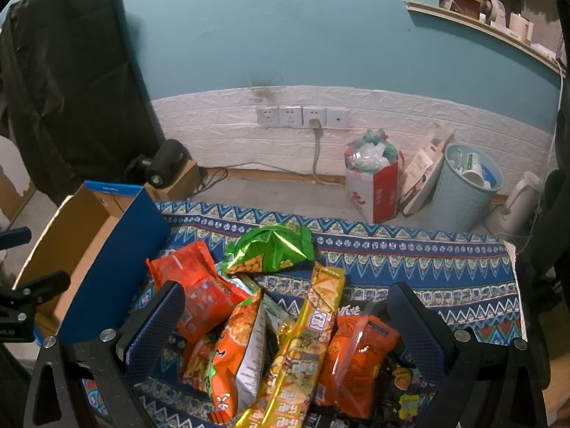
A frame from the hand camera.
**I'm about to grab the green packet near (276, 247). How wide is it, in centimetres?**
6.9 centimetres, roughly.

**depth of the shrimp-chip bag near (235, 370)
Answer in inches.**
I'd say 8.0 inches.

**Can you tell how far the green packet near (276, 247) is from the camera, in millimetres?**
Approximately 330 millimetres.

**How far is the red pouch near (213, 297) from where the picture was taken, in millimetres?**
Roughly 288 millimetres.

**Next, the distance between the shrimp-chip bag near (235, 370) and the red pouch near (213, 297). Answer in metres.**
I'd say 0.107 metres.

